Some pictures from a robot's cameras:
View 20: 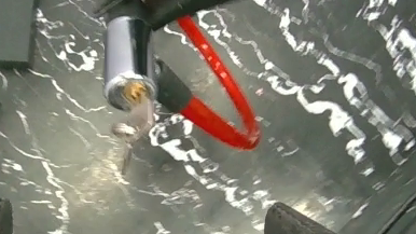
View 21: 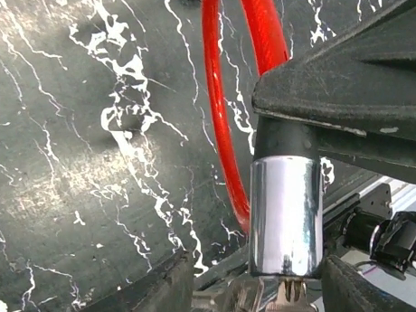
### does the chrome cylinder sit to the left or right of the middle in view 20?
left

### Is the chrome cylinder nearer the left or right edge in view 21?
right

